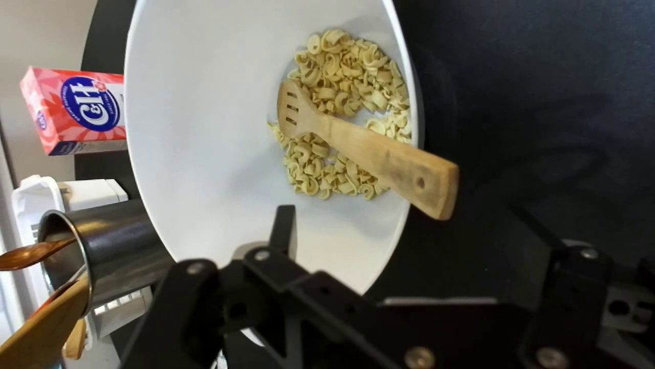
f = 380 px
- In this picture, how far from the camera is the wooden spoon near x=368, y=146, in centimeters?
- I'd say 22 cm.
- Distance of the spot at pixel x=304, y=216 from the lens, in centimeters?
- Somewhere near 41 cm.
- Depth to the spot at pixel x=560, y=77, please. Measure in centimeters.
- It's roughly 29 cm from the lens.
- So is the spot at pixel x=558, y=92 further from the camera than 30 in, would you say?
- No
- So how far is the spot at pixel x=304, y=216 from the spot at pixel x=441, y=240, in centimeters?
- roughly 14 cm
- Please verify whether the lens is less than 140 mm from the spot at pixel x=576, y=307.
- Yes
